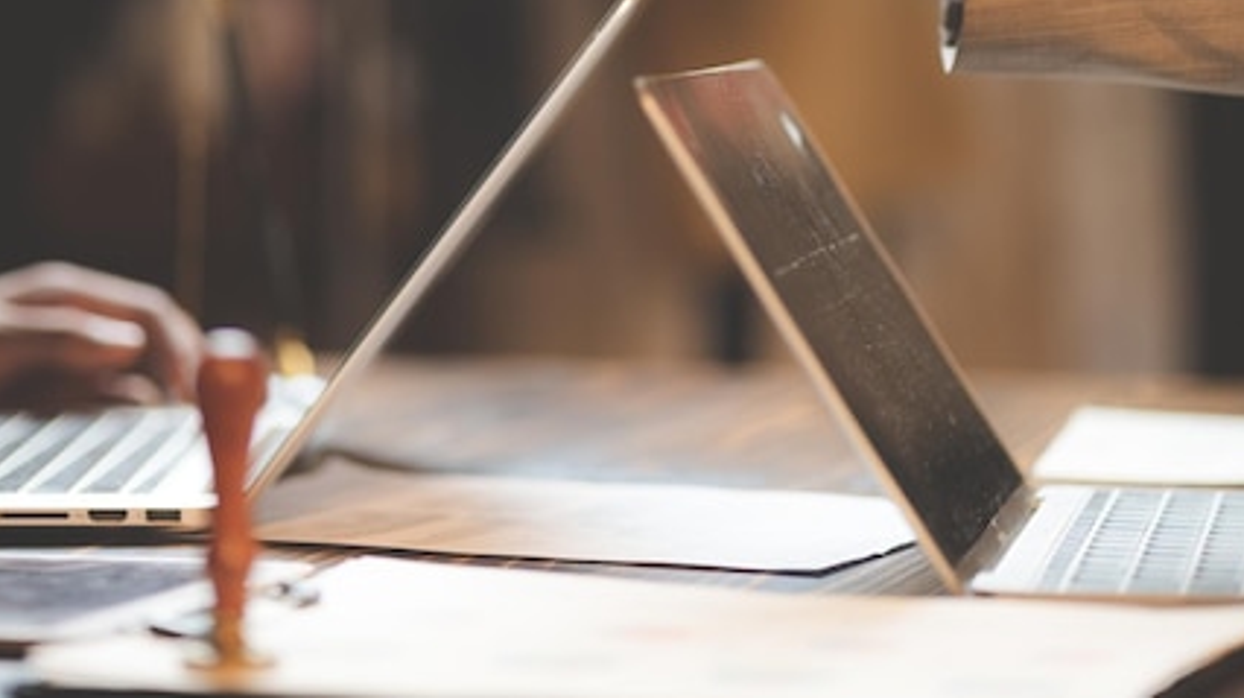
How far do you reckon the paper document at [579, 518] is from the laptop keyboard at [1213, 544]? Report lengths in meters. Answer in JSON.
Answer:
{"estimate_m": 0.23}
